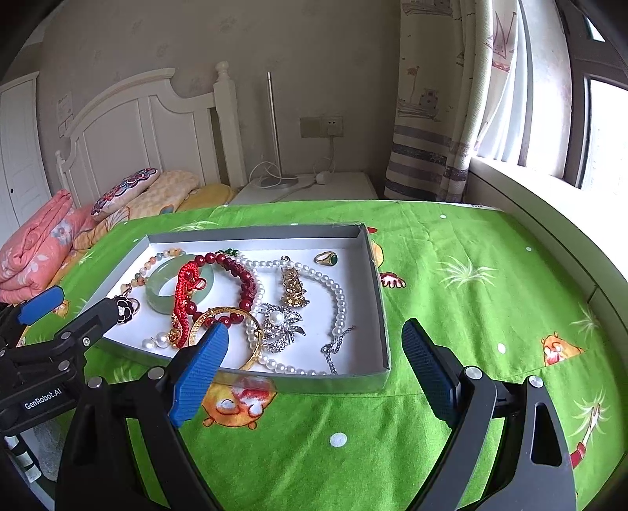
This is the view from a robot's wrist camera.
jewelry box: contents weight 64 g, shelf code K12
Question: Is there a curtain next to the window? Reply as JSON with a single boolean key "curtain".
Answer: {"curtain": true}

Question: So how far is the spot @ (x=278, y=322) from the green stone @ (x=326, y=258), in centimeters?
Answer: Approximately 10.0 centimetres.

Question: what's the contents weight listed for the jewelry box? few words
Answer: 64 g

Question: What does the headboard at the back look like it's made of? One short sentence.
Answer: It looks like white-painted wood.

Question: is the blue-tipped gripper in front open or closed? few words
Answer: It's open

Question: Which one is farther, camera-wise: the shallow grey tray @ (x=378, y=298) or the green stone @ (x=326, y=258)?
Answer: Looks like the green stone.

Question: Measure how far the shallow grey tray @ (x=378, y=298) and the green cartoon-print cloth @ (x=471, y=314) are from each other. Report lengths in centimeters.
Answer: It's about 9.7 centimetres.

